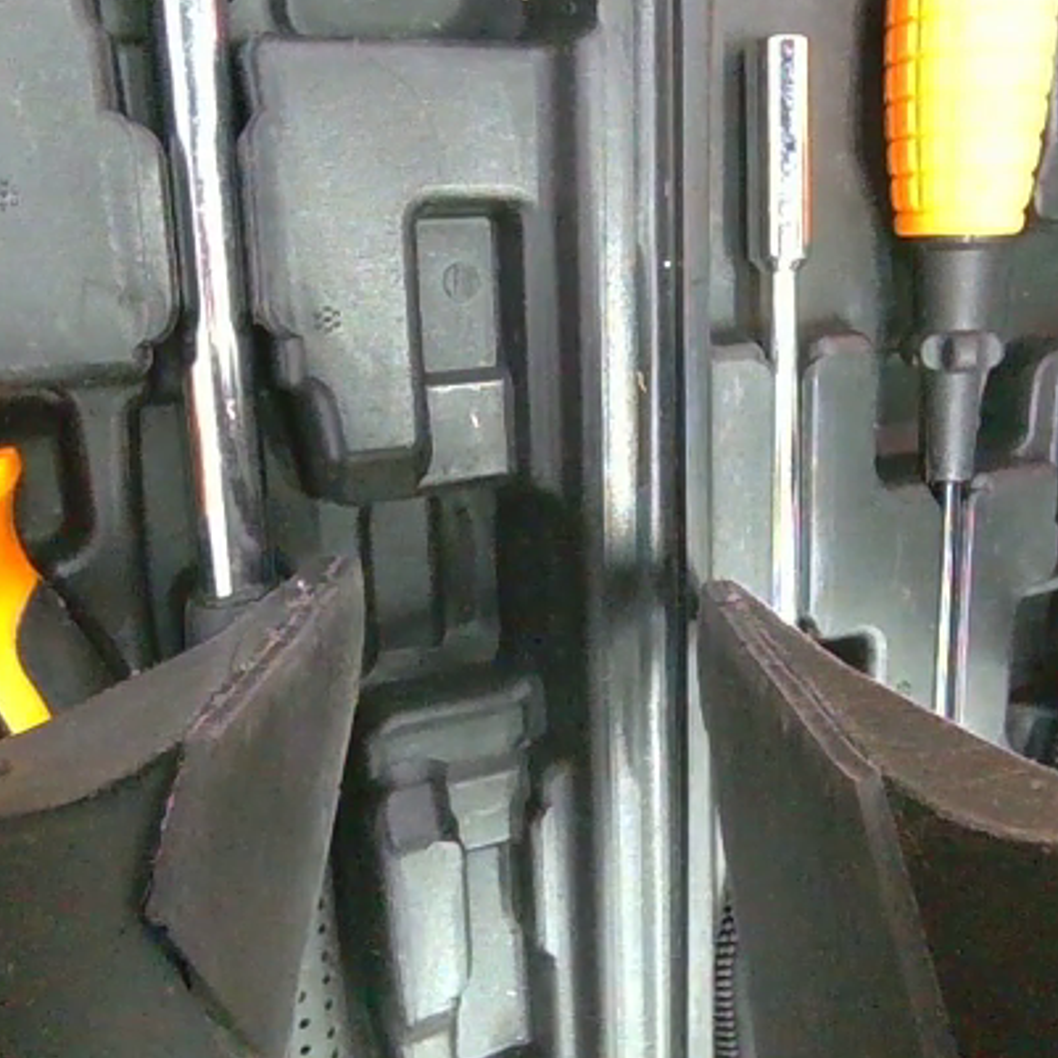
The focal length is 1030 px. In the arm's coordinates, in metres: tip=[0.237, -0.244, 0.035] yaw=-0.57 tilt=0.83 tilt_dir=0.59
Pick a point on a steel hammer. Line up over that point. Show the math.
Steel hammer: pixel (209, 278)
Where the gripper would land: (476, 567)
Offset right in the image ≈ -0.043 m
Offset up in the image ≈ 0.043 m
Image right, in the arm's axes = (cos(yaw), sin(yaw)) = (cos(-0.57), sin(-0.57)) = (0.842, -0.540)
Image up, in the arm's axes = (-sin(yaw), cos(yaw)) = (0.540, 0.842)
Move = offset right · image right + offset up · image up = -0.043 · (0.842, -0.540) + 0.043 · (0.540, 0.842) = (-0.013, 0.059) m
New position = tip + move = (0.237, -0.244) + (-0.013, 0.059) = (0.224, -0.185) m
Distance to move = √((-0.013)² + 0.059²) = 0.060 m
Lined up already (within 0.02 m)? 0.060 ≥ 0.02, so no
